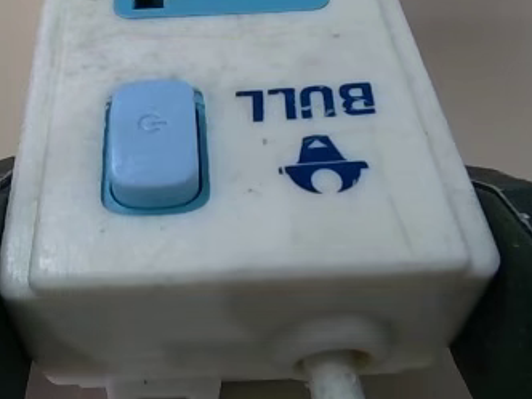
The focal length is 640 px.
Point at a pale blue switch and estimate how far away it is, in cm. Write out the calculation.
Position in the image: (151, 148)
Edge pixels: (104, 145), (204, 145)
Apparent size = 204 - 104 = 100 px
Physical size ≈ 1.1 cm
Depth = focal length * physical size / apparent size = 640 * 1.1 / 100 = 7.0 cm
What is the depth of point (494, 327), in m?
0.071
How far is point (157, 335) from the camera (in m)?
0.072
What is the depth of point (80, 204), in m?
0.071
